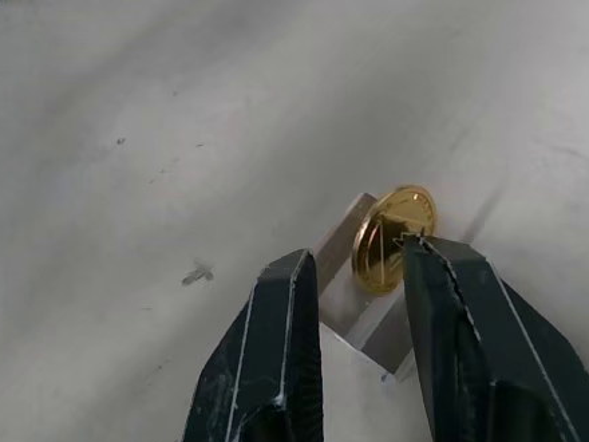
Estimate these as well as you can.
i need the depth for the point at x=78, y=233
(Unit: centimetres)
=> 15.9 cm
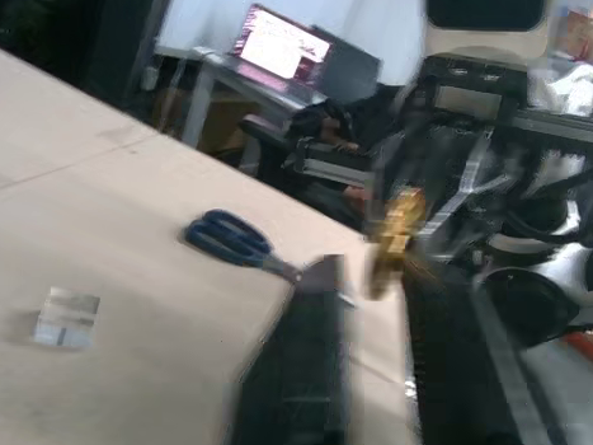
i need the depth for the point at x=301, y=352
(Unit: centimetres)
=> 6.8 cm
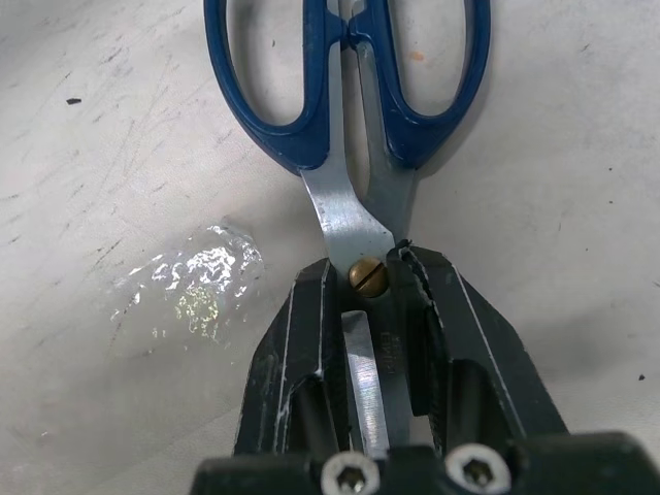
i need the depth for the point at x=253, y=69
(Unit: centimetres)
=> 12.4 cm
